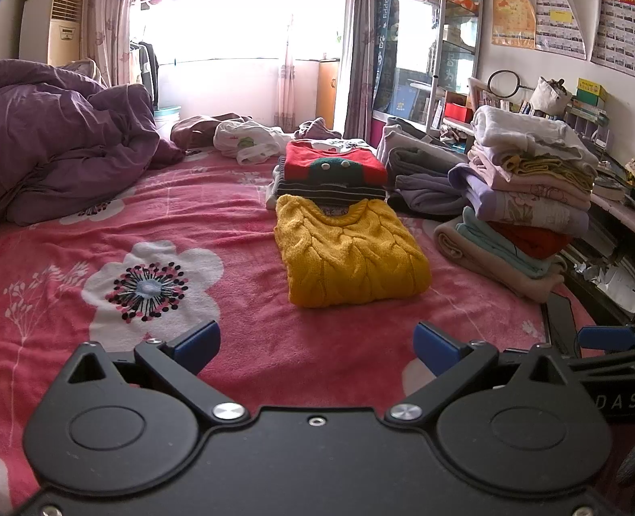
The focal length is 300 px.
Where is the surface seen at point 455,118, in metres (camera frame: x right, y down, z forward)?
(0.821, -0.827, 1.516)

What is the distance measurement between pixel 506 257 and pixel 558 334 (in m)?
0.160

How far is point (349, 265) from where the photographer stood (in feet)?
1.199

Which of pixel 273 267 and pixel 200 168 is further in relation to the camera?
pixel 200 168

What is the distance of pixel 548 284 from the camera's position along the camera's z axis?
0.373 meters

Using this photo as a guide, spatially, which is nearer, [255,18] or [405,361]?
[405,361]

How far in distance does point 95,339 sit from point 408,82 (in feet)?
7.497

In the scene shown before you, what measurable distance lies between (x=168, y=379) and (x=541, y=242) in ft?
1.628

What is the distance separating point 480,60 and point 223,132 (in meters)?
1.753

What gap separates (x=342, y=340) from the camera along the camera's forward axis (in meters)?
0.340

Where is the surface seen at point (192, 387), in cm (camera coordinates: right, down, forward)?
(-3.4, 3.6, 7.2)

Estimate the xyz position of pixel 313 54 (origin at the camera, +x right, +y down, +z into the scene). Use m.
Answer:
(-0.054, -2.495, 3.075)

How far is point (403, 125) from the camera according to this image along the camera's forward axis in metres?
0.721

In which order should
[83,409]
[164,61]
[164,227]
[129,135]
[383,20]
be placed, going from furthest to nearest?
[164,61] → [383,20] → [129,135] → [164,227] → [83,409]

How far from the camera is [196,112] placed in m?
3.039

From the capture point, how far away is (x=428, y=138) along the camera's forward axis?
27.81 inches

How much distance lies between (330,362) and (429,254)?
0.932 ft

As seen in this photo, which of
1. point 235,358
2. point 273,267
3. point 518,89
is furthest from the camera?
point 518,89

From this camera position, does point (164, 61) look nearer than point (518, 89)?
No

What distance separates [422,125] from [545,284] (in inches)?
65.34

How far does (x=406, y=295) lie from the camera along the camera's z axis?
38.4 centimetres

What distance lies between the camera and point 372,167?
536 millimetres

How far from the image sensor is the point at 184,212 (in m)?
0.550
